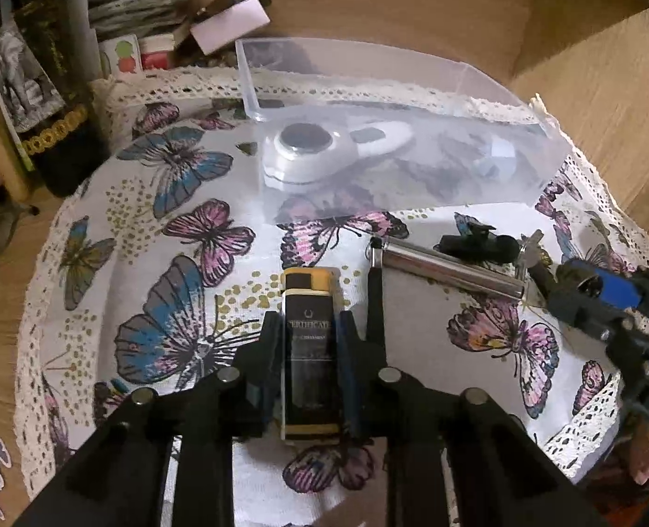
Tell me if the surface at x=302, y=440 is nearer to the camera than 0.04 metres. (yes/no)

No.

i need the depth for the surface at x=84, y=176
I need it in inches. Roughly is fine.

About 6 inches.

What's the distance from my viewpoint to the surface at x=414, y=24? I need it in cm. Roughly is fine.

It's 28 centimetres away.

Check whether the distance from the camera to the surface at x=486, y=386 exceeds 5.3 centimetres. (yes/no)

Yes.

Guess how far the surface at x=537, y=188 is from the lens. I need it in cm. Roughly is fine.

Somewhere near 21 centimetres.

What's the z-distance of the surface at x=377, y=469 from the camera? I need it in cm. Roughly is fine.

It's about 10 centimetres away.

